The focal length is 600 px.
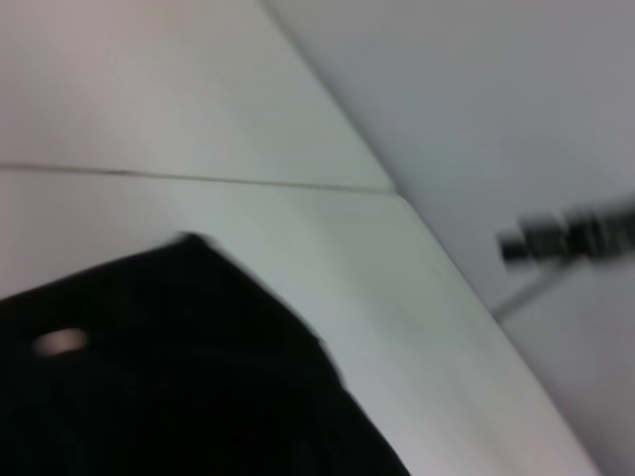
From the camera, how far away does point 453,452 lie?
51.0 centimetres

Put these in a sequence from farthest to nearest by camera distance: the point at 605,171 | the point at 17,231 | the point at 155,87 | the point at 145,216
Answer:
the point at 605,171 > the point at 155,87 > the point at 145,216 > the point at 17,231

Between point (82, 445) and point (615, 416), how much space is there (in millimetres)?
641

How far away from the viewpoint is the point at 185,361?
339 mm

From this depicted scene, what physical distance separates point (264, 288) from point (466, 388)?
0.271m

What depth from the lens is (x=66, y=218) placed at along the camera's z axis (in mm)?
355

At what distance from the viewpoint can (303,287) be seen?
1.621ft

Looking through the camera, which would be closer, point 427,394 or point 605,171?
point 427,394

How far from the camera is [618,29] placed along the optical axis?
663 mm

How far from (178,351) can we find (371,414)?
181 mm

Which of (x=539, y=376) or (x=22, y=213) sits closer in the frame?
(x=22, y=213)

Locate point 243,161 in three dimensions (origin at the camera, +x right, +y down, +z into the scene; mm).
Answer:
(-61, -74, 552)

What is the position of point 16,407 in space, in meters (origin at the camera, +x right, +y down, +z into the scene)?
(-0.125, 0.071, 0.260)

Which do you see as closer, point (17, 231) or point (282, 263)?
point (17, 231)

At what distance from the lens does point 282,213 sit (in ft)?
1.788

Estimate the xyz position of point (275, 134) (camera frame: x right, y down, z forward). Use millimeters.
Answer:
(-37, -113, 637)

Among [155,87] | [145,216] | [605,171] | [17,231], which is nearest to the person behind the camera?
[17,231]

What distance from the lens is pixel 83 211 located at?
368mm

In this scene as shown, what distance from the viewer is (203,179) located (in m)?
0.486

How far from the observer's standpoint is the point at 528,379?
74.2cm

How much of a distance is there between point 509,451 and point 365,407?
0.712 ft

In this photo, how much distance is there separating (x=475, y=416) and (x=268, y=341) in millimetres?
280

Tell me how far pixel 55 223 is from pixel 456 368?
16.55 inches
